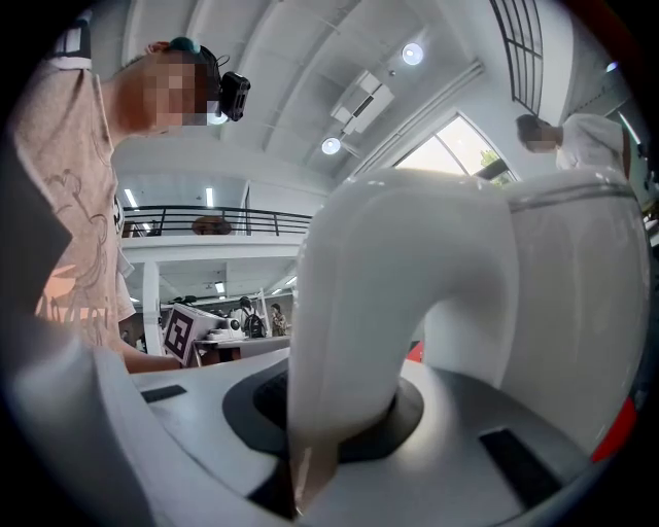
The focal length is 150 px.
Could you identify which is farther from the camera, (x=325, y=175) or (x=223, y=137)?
(x=325, y=175)

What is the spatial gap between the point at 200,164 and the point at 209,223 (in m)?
2.053

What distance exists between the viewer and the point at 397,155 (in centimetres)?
366.1

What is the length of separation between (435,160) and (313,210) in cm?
367.5

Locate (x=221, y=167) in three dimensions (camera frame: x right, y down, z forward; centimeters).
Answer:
(-297.9, -261.6, 337.6)

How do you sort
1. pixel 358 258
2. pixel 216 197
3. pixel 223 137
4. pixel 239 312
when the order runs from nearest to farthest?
pixel 358 258 < pixel 239 312 < pixel 223 137 < pixel 216 197

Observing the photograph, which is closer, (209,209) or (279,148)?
(209,209)

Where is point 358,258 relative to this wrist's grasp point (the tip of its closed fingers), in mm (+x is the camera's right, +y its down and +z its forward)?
(29, -55, 7)

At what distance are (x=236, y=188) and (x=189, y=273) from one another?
116.22 inches

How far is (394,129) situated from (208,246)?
5181mm

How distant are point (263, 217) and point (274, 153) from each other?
2.377 meters

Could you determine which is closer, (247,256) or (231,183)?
(247,256)

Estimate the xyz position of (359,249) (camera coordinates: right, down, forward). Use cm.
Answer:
(2.3, -0.9, 11.4)

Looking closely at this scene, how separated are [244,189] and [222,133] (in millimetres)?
1802

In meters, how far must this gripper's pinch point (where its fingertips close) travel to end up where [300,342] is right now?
0.022

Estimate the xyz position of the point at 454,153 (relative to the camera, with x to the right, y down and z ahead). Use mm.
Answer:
(3032, -2623, 2685)

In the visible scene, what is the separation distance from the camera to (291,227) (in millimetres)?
3902

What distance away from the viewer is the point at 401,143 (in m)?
3.418

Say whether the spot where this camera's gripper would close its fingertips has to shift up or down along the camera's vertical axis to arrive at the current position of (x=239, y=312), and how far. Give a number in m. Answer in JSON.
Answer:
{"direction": "down", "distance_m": 0.750}

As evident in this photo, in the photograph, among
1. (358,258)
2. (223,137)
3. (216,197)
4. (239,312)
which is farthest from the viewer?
(216,197)

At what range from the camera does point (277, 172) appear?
4166mm

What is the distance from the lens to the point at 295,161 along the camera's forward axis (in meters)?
4.465

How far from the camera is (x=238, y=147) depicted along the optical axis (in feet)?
11.590

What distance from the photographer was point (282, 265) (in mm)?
4088

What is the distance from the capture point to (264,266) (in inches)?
143.14

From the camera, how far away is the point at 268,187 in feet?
13.181

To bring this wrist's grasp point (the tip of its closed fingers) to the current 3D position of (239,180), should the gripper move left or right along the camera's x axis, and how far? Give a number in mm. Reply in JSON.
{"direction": "left", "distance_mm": 2754}
